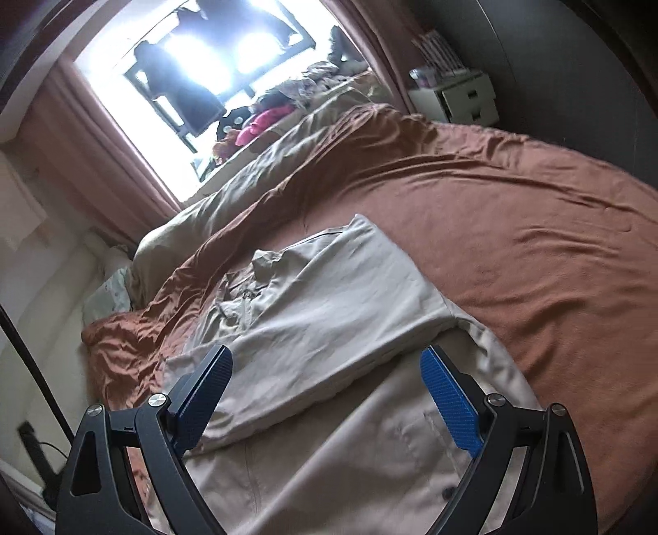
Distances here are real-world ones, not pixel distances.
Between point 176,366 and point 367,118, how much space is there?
740 mm

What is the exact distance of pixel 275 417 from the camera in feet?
0.78

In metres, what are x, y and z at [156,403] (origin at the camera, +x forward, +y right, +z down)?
(0.063, -0.054, 0.042)

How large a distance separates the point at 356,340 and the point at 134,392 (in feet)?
2.46

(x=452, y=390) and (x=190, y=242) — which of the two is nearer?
(x=452, y=390)

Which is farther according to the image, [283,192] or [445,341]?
[283,192]

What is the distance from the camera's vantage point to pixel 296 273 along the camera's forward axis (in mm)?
426

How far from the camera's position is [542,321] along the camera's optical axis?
15.7cm

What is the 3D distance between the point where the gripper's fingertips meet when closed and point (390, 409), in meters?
0.10

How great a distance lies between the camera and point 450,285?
249mm

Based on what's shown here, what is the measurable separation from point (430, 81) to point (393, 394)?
129.4 centimetres

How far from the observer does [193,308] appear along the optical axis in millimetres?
664

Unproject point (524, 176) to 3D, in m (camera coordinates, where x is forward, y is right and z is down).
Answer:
(0.263, 0.286, -0.139)

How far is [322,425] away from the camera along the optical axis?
21.6cm

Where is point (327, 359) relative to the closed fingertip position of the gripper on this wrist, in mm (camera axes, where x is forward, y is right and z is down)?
(122, 3, 50)

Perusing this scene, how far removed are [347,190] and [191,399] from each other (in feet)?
1.76

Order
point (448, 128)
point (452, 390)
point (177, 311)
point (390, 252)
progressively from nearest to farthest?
point (452, 390)
point (390, 252)
point (448, 128)
point (177, 311)

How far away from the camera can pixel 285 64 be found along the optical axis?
1.64 meters

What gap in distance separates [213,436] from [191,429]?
0.26 m

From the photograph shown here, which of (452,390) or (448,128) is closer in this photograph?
(452,390)

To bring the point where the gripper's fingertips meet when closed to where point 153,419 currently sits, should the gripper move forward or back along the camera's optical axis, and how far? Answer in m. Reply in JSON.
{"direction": "back", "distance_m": 0.073}

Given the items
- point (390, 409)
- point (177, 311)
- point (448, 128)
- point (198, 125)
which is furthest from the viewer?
point (198, 125)

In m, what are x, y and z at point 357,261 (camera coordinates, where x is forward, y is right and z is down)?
(0.339, 0.045, -0.017)

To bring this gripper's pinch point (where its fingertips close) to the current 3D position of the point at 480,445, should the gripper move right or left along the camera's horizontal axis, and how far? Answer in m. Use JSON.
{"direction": "right", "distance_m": 0.045}

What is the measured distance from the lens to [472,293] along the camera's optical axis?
22.5cm

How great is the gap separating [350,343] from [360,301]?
0.189 ft

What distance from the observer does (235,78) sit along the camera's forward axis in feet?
5.23
